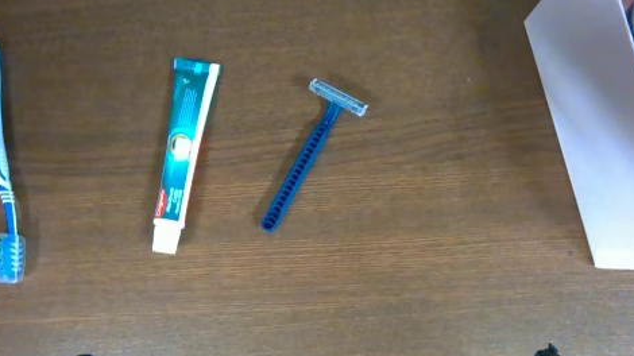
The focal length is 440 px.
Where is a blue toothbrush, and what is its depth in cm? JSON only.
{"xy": [3, 243], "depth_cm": 31.7}
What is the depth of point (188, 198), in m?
0.312
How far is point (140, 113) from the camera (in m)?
0.334
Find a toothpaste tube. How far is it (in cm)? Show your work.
Pixel: (196, 73)
Endpoints: (167, 252), (197, 61)
Size in pixels = sqrt((197 - 167)**2 + (252 - 61)**2) = 193 px
Real size ~ 14.4 cm
Distance from the camera = focal length * real size / size in pixels = 440 * 14.4 / 193 = 32.8 cm
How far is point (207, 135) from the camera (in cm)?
33.0
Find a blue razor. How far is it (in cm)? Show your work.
Pixel: (339, 99)
Endpoints: (268, 230), (341, 92)
Size in pixels = sqrt((341 - 268)**2 + (230 - 92)**2) = 156 px
Real size ~ 11.2 cm
Distance from the camera = focal length * real size / size in pixels = 440 * 11.2 / 156 = 31.6 cm
